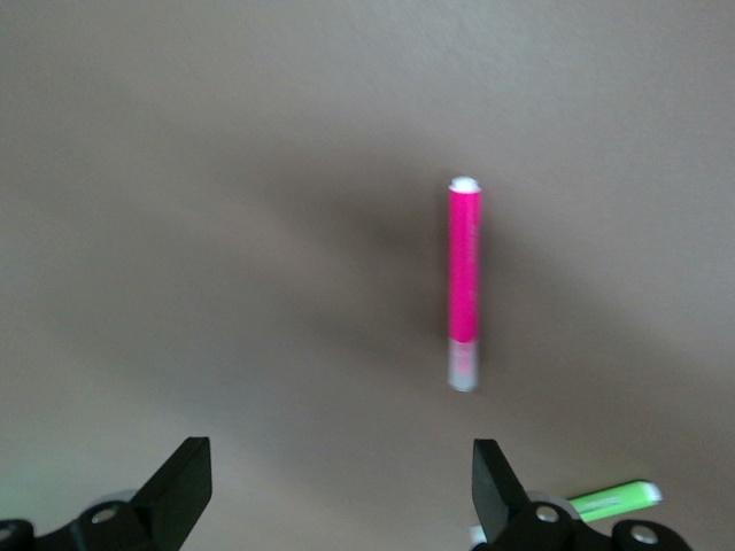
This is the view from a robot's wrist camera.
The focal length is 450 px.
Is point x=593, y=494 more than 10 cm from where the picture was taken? yes
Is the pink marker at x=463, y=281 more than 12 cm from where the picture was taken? yes
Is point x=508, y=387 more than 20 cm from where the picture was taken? yes
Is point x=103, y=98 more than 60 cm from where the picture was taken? no
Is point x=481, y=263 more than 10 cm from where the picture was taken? yes
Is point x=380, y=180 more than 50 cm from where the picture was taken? no
